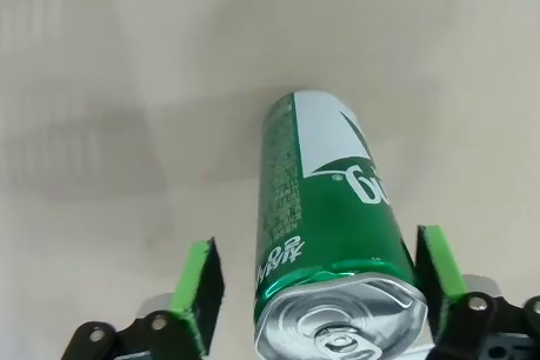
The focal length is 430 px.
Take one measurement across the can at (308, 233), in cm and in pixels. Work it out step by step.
Physical size ≈ 4.4 cm
Edge pixels: (258, 233), (399, 233)
Size in pixels = 399 − 258 = 141 px
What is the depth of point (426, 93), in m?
0.23
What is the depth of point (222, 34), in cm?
20.7
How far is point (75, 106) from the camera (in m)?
0.22
